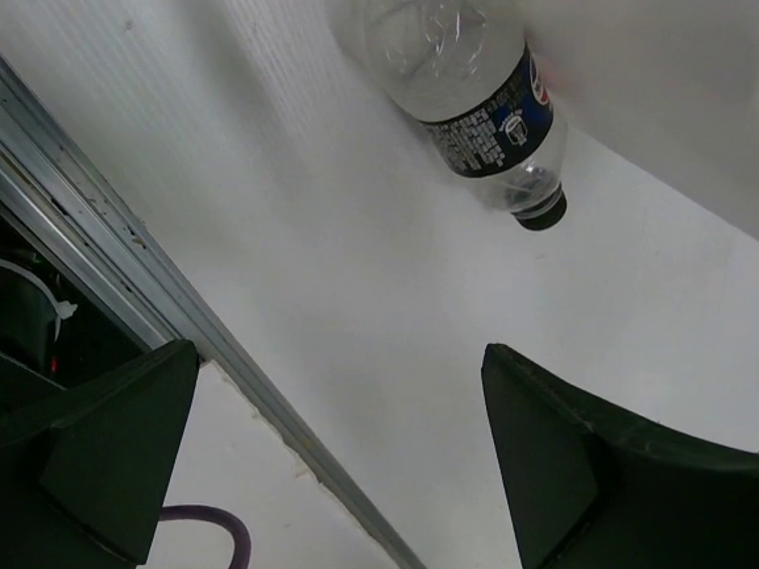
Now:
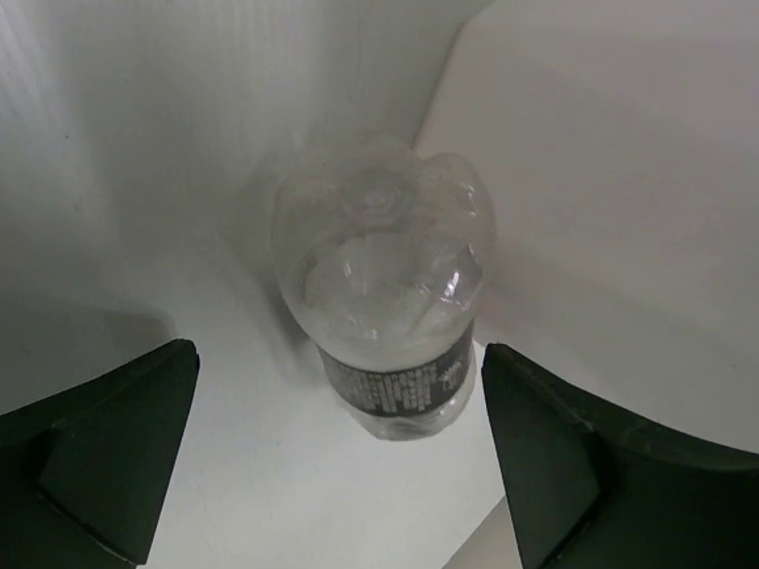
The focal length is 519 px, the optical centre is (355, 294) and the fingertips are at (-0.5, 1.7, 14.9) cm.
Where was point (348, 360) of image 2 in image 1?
[422, 115]
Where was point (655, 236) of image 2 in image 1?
out of view
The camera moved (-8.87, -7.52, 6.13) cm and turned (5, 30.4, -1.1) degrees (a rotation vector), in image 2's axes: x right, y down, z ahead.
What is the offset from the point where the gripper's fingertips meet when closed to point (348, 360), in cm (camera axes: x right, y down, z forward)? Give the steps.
Same point in image 1: (422, 115)
Lens distortion: small
With the camera's turn undone = (422, 115) rotated by (-5, -30.4, 1.1) degrees = (139, 153)
Parallax in x = 139 - 348 = -209 px
Pixels from centre = 139 - 355 = -216 px
Depth = (focal length * move right - pixels from centre * move ahead) / parallax = (519 * (-8.87) - (-216) * 6.13) / (-209) = (-4603.53 - (-1324.08)) / (-209) = -3279.45 / (-209) = 15.7 cm
Right of the camera = (x - centre x) * depth / focal length = (348 - 355) * 15.7 / 519 = -0.2 cm
Down from the camera = (y - centre y) * depth / focal length = (360 - 294) * 15.7 / 519 = 2.0 cm
From the fingertips = (right, down, depth) - fingertips = (-0.2, 2.0, 15.7) - (-0.5, 1.7, 14.9) = (0.3, 0.3, 0.8) cm
If I closed now, would that point be between the fingertips? yes
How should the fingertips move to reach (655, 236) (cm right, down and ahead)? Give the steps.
Same point in image 1: out of view, so can't triangulate
Estimated depth ≈ 13.2 cm
Right of the camera = (x - centre x) * depth / focal length = (655 - 355) * 13.2 / 519 = 7.6 cm
Down from the camera = (y - centre y) * depth / focal length = (236 - 294) * 13.2 / 519 = -1.5 cm
From the fingertips = (right, down, depth) - fingertips = (7.6, -1.5, 13.2) - (-0.5, 1.7, 14.9) = (8.1, -3.2, -1.7) cm
If I closed now, would that point be between the fingertips? no
